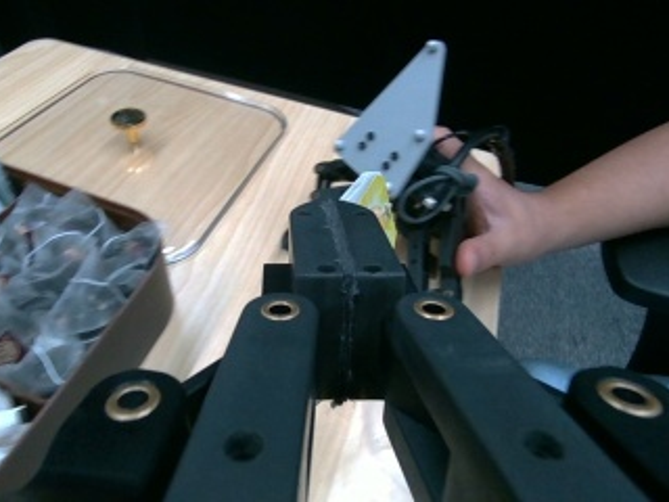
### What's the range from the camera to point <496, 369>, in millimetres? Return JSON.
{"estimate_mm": 65}

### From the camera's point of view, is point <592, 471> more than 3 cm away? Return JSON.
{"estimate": true}

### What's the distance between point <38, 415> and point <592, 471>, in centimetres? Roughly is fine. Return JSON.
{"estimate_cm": 23}

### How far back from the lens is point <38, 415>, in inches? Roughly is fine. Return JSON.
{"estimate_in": 8}

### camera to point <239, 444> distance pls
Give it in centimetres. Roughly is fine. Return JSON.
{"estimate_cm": 5}

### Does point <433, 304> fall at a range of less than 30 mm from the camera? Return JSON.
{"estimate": false}

